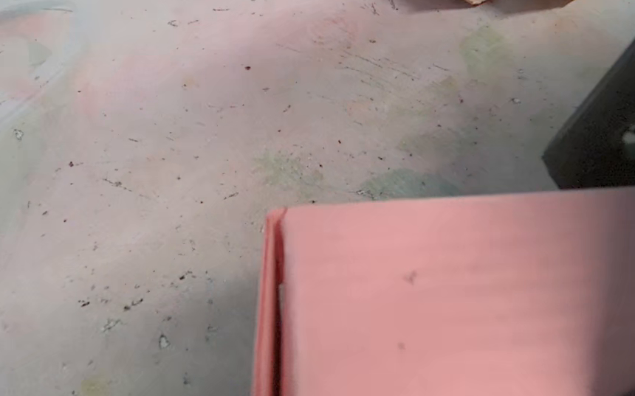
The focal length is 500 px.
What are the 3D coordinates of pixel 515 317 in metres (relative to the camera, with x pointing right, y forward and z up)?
(0.028, 0.070, -0.016)

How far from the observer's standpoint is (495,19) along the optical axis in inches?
12.26

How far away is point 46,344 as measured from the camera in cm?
17.9

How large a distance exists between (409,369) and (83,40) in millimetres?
295

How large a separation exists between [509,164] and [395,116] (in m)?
0.060

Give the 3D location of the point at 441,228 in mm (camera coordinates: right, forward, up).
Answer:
(20, 80, -5)

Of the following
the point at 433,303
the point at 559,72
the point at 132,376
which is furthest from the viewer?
the point at 559,72

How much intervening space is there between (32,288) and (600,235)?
195 mm

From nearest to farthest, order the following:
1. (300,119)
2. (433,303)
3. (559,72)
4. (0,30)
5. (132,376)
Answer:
1. (433,303)
2. (132,376)
3. (300,119)
4. (559,72)
5. (0,30)

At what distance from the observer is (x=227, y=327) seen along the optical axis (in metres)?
0.183

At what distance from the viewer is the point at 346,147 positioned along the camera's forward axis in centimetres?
24.1

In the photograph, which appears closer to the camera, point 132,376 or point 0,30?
point 132,376

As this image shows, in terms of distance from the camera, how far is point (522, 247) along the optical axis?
77mm

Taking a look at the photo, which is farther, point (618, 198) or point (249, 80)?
point (249, 80)

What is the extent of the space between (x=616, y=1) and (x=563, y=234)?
31.8 cm

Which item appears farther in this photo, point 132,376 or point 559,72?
point 559,72

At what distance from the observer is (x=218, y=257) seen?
7.96 inches

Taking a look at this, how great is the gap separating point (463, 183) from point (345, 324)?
170 mm

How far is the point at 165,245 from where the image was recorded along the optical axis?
20.6 cm

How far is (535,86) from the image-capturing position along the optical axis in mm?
271

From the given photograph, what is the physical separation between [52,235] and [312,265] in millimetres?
173

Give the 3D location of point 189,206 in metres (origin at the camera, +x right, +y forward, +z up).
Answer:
(-0.056, 0.218, -0.004)

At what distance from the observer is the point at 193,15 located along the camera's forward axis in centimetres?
31.4
